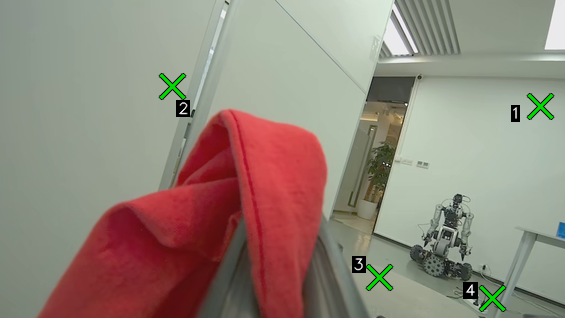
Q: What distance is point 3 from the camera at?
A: Approx. 110 cm.
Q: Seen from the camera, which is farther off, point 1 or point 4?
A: Point 1.
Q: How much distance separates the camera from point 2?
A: Approx. 70 cm.
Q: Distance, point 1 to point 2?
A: Approx. 420 cm.
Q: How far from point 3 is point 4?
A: Approx. 234 cm.
